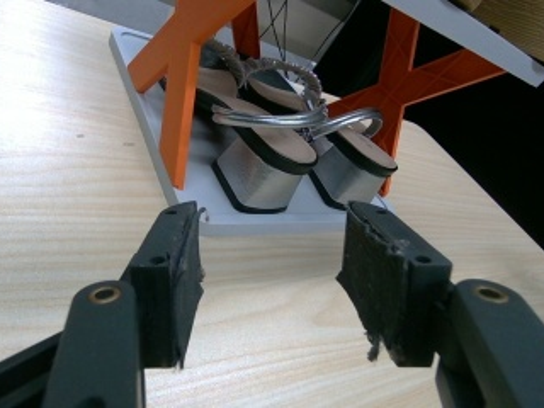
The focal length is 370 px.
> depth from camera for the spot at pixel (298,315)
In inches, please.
approximately 9.2 in
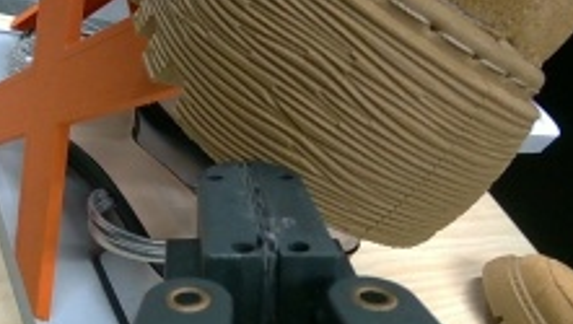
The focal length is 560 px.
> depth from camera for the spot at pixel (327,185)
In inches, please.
approximately 5.2 in
